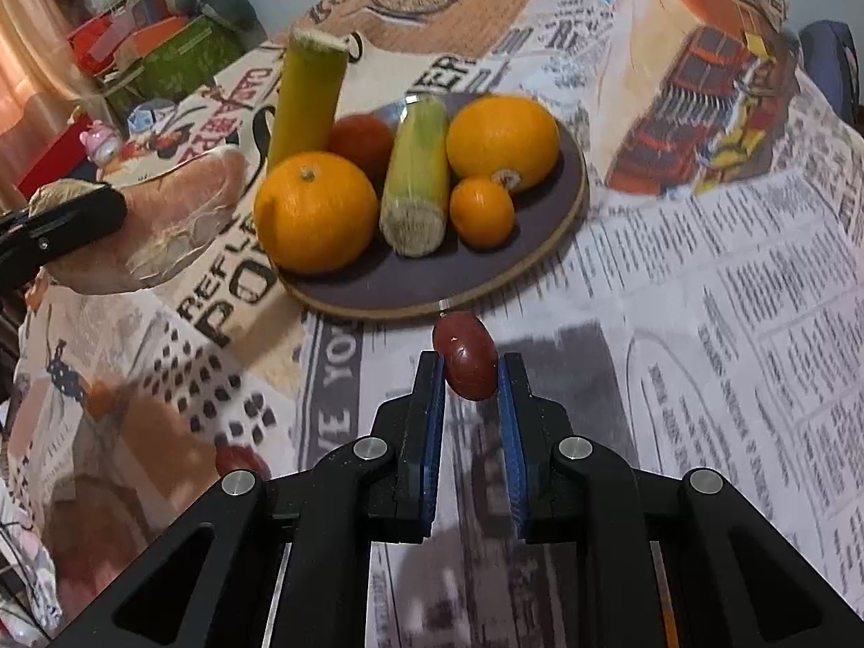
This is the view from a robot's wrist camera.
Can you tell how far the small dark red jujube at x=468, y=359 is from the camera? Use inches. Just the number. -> 4.6
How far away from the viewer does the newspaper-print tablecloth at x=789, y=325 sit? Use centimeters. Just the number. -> 16.0
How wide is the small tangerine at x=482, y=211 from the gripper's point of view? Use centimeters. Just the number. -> 3.1
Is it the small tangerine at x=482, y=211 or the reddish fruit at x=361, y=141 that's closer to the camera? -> small tangerine
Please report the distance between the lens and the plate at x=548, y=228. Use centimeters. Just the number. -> 20.5
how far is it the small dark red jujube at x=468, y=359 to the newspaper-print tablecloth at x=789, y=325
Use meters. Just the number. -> 0.161
